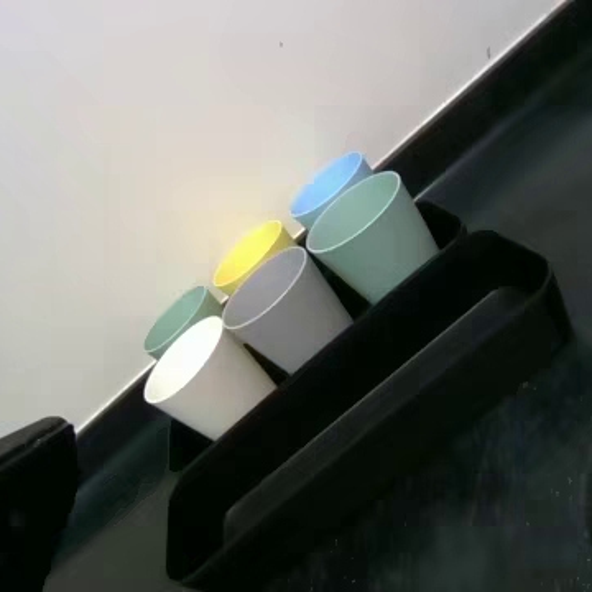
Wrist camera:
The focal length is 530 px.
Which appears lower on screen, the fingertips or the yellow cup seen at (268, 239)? The fingertips are lower in the photo.
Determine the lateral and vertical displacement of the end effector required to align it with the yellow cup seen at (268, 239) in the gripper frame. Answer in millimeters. It's 55 millimeters to the left and 95 millimeters down in the gripper's frame.
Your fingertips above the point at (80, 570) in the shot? Yes.
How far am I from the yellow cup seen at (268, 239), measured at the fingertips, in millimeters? The gap is 396 millimeters.
